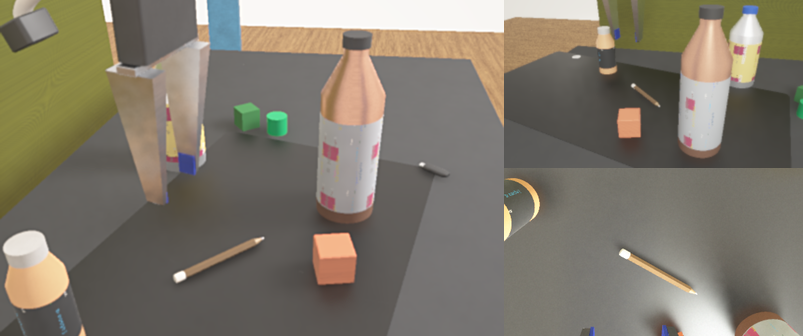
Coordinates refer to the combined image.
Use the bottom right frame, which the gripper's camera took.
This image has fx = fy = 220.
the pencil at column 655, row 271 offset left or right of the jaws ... 3.7 cm right
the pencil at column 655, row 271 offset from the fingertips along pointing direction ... 11.1 cm
